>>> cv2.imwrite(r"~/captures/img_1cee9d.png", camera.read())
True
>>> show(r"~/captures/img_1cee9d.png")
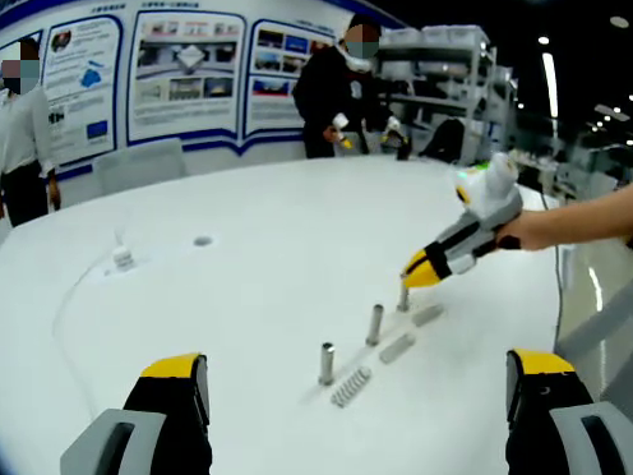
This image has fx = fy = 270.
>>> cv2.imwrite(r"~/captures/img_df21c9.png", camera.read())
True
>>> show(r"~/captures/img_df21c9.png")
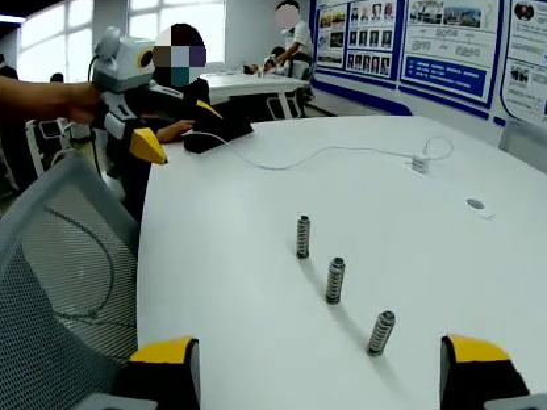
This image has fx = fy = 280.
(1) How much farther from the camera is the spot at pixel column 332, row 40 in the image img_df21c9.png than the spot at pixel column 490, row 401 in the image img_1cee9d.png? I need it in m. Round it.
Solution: 3.50m
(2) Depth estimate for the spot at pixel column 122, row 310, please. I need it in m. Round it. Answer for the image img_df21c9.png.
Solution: 0.31m
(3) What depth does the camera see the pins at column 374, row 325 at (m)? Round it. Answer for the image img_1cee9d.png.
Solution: 0.29m
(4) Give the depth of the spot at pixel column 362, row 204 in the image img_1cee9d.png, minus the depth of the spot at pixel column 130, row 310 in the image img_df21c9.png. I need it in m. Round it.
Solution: 0.44m
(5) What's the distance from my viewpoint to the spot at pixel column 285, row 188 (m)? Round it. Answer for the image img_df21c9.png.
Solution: 0.51m
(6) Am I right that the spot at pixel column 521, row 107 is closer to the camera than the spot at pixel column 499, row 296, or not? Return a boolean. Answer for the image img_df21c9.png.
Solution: false
